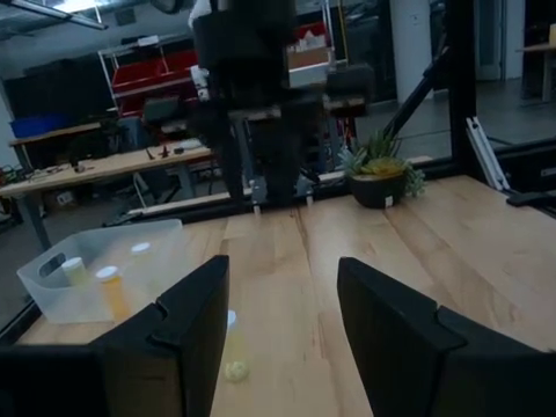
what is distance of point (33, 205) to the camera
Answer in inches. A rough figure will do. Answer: 110 inches
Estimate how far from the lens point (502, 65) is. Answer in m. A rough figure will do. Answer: 5.02 meters
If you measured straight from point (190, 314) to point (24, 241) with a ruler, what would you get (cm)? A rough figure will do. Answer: 470 centimeters
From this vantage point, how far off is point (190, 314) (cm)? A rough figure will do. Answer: 7 centimeters
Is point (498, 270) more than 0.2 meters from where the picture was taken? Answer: yes
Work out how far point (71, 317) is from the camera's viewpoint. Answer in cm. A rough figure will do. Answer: 48 centimeters
